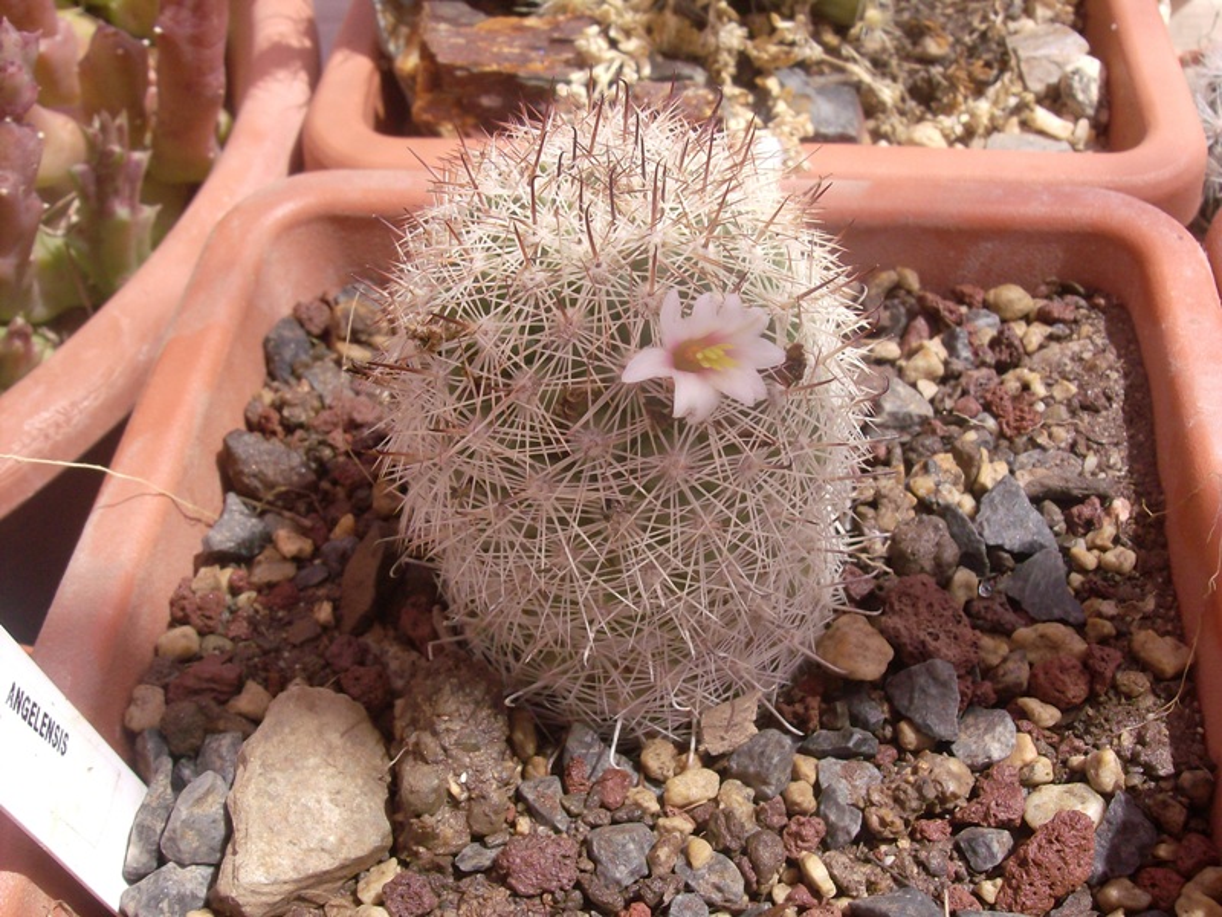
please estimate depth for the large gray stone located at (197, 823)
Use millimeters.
221
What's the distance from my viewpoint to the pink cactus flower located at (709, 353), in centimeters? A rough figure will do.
19
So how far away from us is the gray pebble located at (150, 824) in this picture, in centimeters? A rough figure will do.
22
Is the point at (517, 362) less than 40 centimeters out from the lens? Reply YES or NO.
YES.
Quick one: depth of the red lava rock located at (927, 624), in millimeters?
236
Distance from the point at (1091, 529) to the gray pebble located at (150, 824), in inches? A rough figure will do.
6
